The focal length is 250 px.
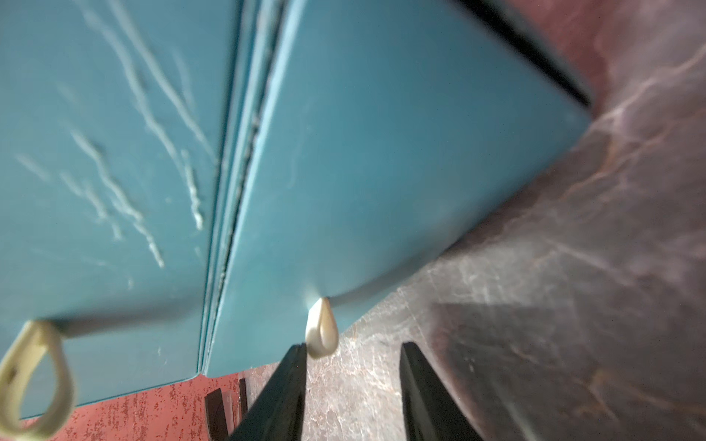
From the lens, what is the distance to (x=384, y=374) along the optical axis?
0.412 feet

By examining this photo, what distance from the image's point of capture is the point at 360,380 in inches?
5.65

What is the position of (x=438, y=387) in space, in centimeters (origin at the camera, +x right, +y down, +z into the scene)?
(2.5, 4.5, 7.4)

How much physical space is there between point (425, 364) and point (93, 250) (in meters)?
0.090

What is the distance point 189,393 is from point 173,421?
0.153ft

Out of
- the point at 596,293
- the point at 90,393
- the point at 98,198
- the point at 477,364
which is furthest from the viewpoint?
the point at 90,393

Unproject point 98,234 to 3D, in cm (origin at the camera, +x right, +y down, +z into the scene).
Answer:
(-4.6, 0.2, 4.4)

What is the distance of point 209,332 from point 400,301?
0.080 m

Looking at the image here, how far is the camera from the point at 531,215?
72mm

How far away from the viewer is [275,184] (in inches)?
1.78

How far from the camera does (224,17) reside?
30mm

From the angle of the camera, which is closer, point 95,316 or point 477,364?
point 95,316

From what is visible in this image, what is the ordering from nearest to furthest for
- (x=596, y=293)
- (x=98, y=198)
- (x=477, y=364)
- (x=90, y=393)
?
(x=98, y=198)
(x=596, y=293)
(x=477, y=364)
(x=90, y=393)

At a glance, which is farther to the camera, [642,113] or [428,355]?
[428,355]

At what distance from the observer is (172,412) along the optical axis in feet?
1.638

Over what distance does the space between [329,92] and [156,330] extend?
8.8 cm

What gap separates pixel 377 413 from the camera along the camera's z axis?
0.129 metres

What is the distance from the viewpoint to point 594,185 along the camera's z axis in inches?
2.40

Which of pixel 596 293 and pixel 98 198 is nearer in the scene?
pixel 98 198

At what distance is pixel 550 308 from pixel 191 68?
0.092 metres

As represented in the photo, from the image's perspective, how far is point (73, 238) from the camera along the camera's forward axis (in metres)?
0.043

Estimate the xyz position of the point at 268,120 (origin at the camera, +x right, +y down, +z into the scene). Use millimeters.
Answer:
(-13, -14, 37)

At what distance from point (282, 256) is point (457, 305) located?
0.066 metres
